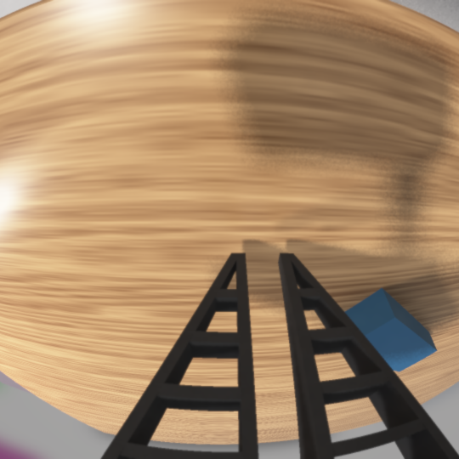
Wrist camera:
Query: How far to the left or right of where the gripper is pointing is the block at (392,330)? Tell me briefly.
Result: 7.7 centimeters to the right, approximately.
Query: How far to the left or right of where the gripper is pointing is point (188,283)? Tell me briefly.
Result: 3.0 centimeters to the left, approximately.
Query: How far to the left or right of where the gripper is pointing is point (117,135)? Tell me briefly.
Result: 4.6 centimeters to the left, approximately.
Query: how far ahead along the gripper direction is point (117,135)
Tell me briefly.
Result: That'd be 0.9 centimeters.
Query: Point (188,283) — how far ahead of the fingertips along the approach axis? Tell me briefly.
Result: Point (188,283): 1.0 centimeters.
